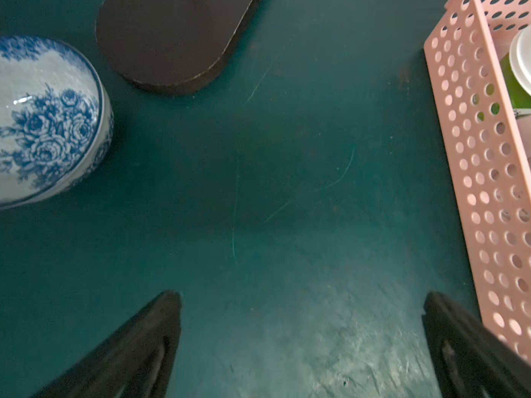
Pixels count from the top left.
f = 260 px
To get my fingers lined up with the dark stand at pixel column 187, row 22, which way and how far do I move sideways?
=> 107 millimeters left
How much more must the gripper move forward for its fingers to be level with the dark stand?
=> roughly 203 millimeters
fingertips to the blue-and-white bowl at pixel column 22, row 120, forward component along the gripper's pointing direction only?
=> roughly 136 millimeters
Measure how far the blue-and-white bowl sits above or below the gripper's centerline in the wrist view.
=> 25 millimeters up
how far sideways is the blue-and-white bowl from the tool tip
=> 227 millimeters left
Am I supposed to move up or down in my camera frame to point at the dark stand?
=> up
